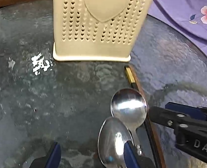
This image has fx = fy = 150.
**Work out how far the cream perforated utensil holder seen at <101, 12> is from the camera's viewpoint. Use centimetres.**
about 19.0 cm

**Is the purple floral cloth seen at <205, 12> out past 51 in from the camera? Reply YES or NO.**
NO

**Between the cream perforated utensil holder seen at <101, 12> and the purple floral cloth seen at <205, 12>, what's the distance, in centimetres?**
about 79.0 cm

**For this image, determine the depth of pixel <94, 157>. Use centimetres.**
about 14.1 cm

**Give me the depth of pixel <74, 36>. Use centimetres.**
about 21.4 cm

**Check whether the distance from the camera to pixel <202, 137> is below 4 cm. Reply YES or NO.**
NO

